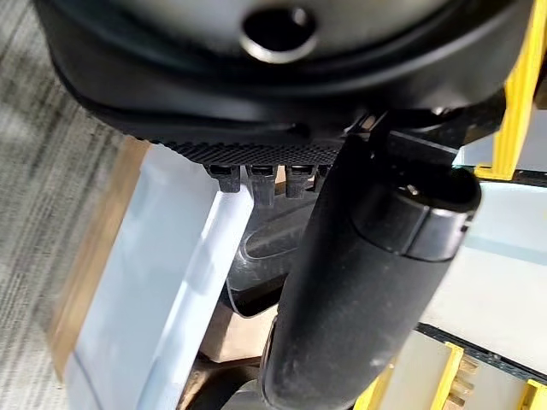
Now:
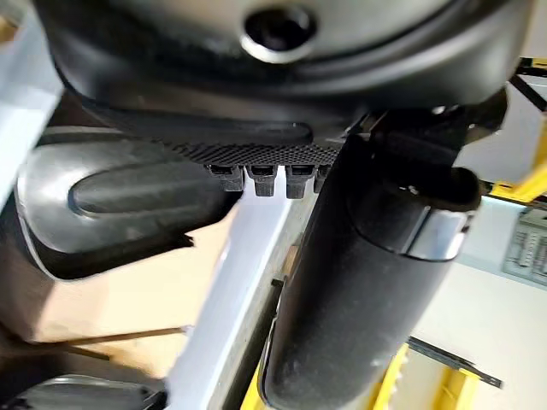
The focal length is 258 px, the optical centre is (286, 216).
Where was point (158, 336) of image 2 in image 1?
hidden
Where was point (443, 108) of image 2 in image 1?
on the gripper
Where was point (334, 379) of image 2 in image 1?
on the gripper
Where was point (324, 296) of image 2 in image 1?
on the gripper
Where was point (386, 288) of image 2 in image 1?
on the gripper
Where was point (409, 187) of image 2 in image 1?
on the gripper
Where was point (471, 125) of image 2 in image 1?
on the gripper
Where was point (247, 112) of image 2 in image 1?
on the gripper
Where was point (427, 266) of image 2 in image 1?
on the gripper
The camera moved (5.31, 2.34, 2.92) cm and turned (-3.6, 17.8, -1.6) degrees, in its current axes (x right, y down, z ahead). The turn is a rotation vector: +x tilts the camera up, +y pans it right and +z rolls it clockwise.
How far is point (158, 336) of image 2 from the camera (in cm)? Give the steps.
Match in image 1: hidden, so can't triangulate
Depth ≈ 40.7 cm
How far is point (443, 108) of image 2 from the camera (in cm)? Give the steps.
Match in image 1: it moves with the camera, so can't triangulate
Depth ≈ 5.4 cm
